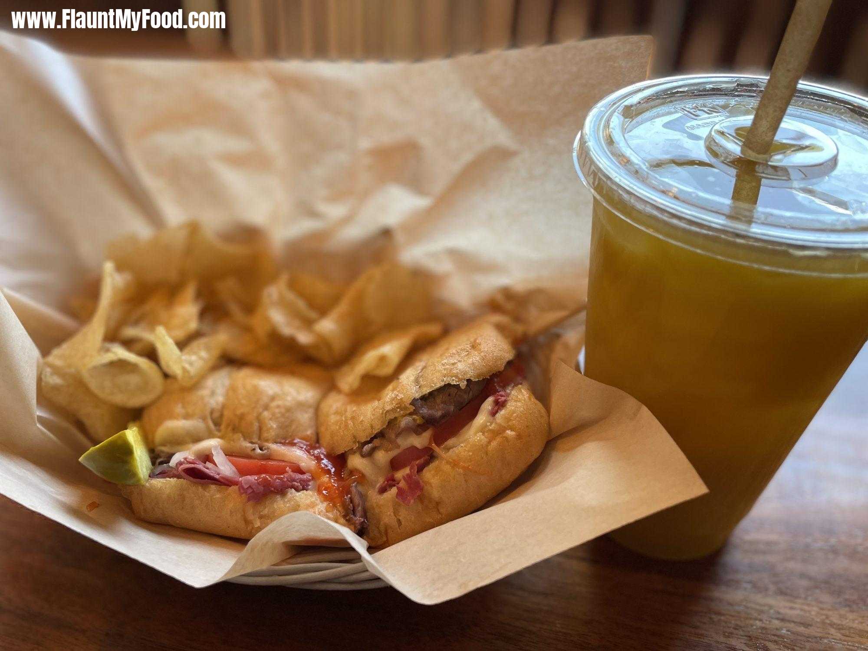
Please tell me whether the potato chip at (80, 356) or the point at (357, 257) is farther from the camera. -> point at (357, 257)
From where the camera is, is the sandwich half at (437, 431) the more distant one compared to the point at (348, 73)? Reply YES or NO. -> NO
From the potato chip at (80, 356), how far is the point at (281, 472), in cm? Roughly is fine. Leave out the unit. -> 10
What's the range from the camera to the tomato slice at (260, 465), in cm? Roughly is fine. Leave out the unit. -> 39
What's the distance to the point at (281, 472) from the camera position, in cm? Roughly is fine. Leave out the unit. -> 39
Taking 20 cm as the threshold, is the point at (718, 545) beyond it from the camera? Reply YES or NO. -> YES
